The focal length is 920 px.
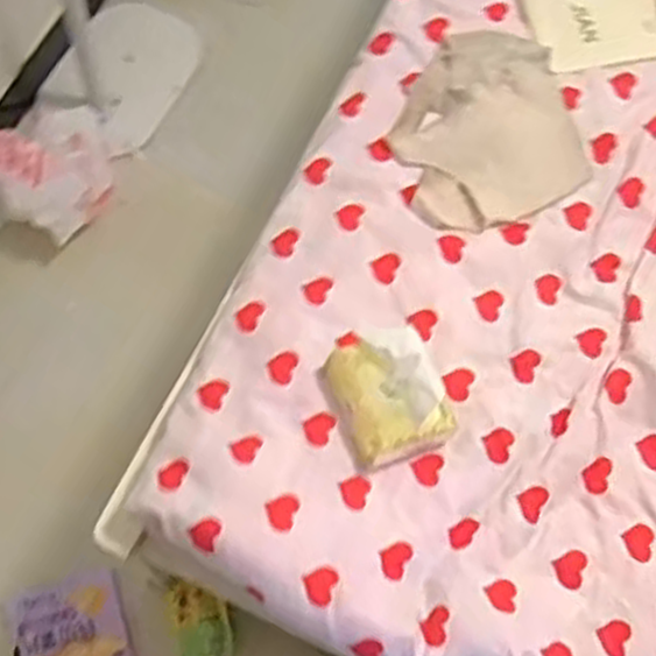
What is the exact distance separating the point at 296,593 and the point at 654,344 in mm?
471

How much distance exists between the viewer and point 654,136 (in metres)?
1.14

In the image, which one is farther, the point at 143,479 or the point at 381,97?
the point at 381,97

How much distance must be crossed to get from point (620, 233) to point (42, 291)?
3.076 feet

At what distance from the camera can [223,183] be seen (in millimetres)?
1679

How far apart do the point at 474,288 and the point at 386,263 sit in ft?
0.33

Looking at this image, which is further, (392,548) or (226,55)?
(226,55)

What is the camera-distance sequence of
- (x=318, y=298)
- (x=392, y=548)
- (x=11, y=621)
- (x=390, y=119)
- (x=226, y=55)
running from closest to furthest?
(x=392, y=548), (x=318, y=298), (x=390, y=119), (x=11, y=621), (x=226, y=55)

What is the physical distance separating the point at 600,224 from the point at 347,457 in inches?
16.33

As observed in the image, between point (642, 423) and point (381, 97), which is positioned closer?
point (642, 423)

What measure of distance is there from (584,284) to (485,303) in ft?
0.39

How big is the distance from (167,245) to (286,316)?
2.128 feet

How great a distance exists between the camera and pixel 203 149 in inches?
66.98

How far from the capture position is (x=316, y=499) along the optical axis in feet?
2.99

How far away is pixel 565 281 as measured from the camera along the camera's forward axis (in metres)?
1.05

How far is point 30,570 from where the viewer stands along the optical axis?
1.37 metres

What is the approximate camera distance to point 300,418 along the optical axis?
0.95m

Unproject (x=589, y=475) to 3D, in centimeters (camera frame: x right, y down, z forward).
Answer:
(26.2, 14.9, 94.9)

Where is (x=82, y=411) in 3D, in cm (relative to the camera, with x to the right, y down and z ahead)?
(-40.4, 13.8, 149.6)

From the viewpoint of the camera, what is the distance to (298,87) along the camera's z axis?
73.15 inches

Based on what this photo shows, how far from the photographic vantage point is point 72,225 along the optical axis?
4.879ft

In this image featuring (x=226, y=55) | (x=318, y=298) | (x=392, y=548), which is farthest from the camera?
(x=226, y=55)

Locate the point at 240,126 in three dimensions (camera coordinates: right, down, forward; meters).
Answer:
(-0.168, -0.388, 1.763)
